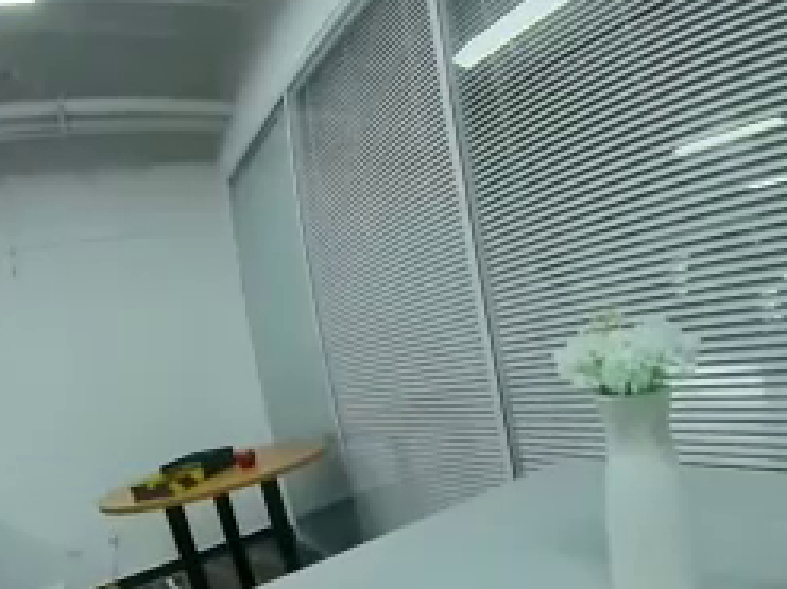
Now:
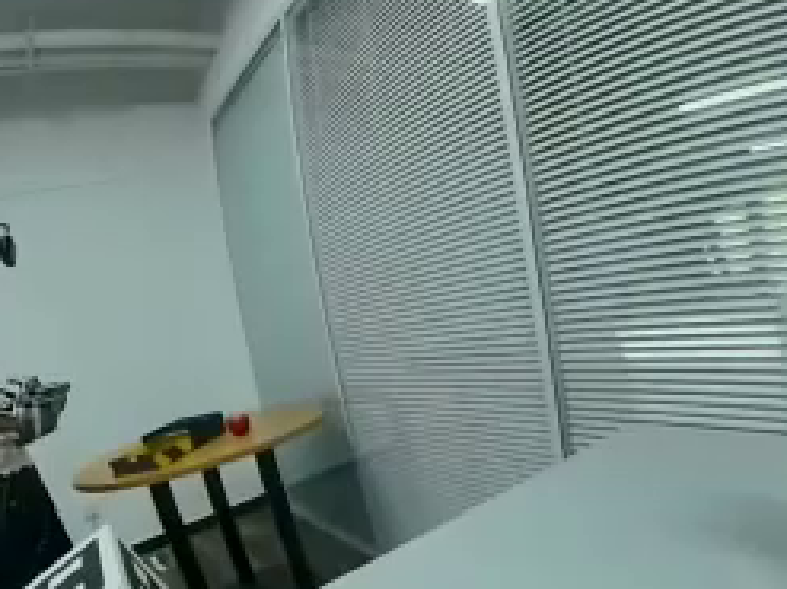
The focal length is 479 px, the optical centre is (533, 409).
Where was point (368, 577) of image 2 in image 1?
[311, 572]
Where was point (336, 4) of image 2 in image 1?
[330, 78]
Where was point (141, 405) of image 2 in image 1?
[163, 442]
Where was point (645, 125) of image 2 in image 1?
[568, 188]
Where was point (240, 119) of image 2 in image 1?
[252, 179]
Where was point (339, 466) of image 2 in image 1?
[341, 500]
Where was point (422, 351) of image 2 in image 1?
[403, 391]
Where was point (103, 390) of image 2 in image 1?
[121, 426]
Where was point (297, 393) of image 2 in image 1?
[304, 430]
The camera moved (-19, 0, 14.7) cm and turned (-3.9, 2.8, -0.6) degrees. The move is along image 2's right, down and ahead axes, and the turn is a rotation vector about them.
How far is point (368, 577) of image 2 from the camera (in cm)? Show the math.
Match in image 1: (311, 572)
Lens distortion: too large to triangulate
Depth by eye ≈ 56.5 cm
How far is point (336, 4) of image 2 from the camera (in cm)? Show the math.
Match in image 1: (330, 78)
Lens distortion: too large to triangulate
Depth by eye ≈ 133.1 cm
